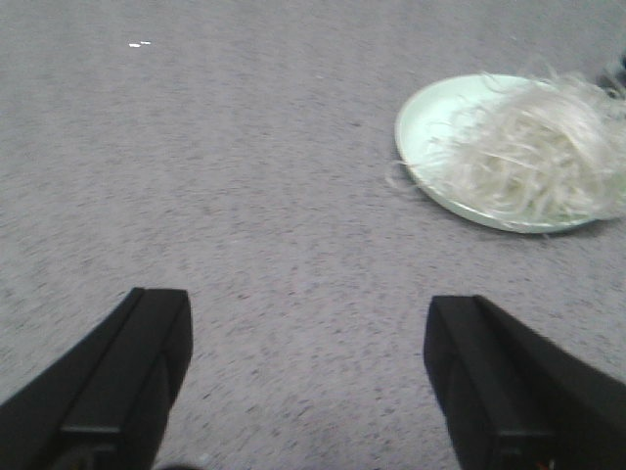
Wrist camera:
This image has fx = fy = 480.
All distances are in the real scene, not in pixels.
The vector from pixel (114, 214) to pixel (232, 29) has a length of 28.9 cm.
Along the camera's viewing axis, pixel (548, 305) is 30.9 cm out.
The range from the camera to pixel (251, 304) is 31.0 cm.
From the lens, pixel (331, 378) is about 27.7 cm away.
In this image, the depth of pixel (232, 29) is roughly 55.1 cm.
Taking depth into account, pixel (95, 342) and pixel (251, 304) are 22.6 cm apart.
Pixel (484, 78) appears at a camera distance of 44.6 cm.
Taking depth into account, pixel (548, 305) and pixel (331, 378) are 14.8 cm apart.
